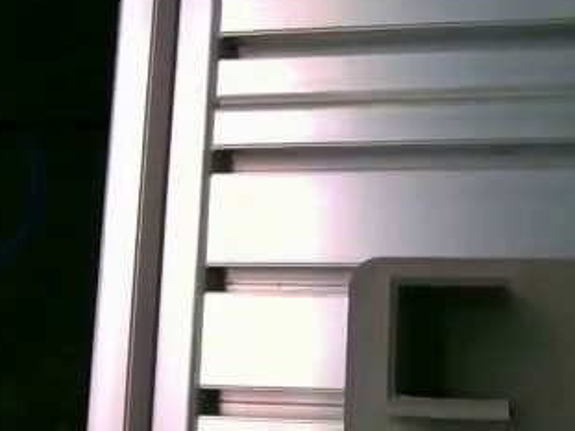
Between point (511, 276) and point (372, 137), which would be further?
point (372, 137)

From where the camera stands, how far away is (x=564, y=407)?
7.84 inches

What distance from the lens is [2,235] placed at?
3.873 feet

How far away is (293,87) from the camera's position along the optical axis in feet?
0.821

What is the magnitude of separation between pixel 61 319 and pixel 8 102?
0.358 metres

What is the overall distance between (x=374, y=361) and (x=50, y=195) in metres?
1.038

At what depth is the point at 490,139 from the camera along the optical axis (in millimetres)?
228

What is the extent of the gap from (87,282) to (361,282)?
0.969m

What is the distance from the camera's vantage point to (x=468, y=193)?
22.6 cm

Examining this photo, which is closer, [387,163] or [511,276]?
[511,276]

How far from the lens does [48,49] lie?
4.051 feet

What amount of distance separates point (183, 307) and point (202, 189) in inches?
1.54

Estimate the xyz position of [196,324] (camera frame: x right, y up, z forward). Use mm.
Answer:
(-29, -35, 237)

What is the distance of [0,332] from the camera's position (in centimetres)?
114.6

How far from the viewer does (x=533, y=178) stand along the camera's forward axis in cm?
22.2

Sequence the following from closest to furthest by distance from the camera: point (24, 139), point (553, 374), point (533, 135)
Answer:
point (553, 374) → point (533, 135) → point (24, 139)

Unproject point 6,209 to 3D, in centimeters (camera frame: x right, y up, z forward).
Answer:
(-42.8, 0.4, 118.9)

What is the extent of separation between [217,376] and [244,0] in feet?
0.410

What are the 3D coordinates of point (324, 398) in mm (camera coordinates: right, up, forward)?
(12, -57, 225)

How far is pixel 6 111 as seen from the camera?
1.227 m

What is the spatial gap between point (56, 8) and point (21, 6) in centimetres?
6.1

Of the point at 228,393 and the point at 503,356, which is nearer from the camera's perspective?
the point at 503,356

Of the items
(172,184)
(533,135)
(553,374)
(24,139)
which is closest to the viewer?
(553,374)
